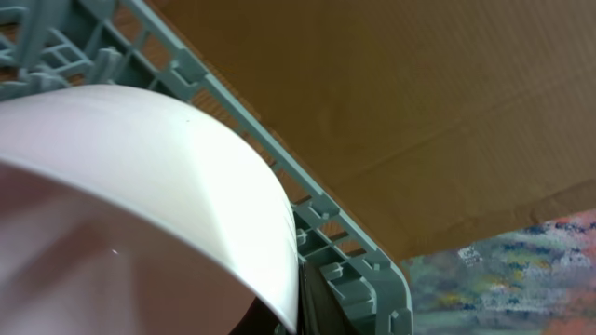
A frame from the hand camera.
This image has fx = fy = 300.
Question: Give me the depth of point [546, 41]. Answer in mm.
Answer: 321 mm

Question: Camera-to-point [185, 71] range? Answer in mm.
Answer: 267 mm

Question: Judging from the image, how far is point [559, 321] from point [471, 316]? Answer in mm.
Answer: 141 mm

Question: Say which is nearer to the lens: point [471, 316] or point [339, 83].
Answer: point [339, 83]

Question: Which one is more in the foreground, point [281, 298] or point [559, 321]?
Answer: point [281, 298]

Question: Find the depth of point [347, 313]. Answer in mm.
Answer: 362 mm

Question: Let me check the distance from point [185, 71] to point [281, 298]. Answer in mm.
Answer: 248 mm

